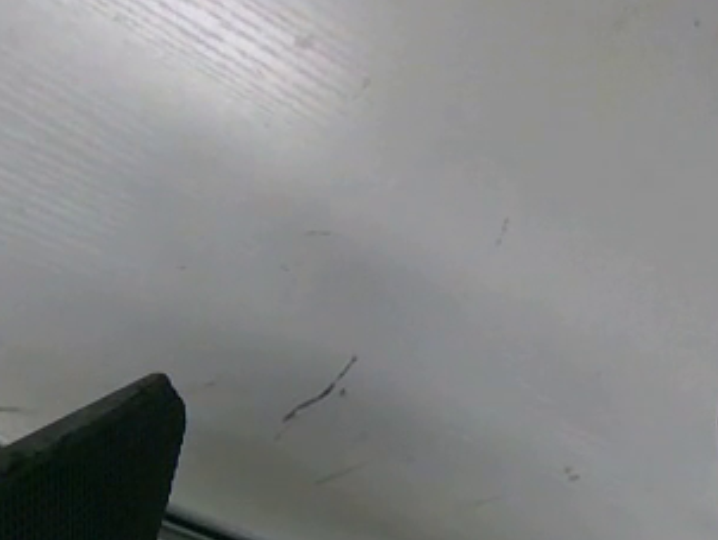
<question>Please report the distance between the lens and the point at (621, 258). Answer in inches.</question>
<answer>16.1</answer>
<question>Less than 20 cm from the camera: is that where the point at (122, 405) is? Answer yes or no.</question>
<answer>yes</answer>
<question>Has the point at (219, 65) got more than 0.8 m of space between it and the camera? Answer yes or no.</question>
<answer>no</answer>
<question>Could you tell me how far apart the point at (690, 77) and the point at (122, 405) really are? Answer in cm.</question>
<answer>34.0</answer>
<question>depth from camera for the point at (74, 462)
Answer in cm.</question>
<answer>11.6</answer>
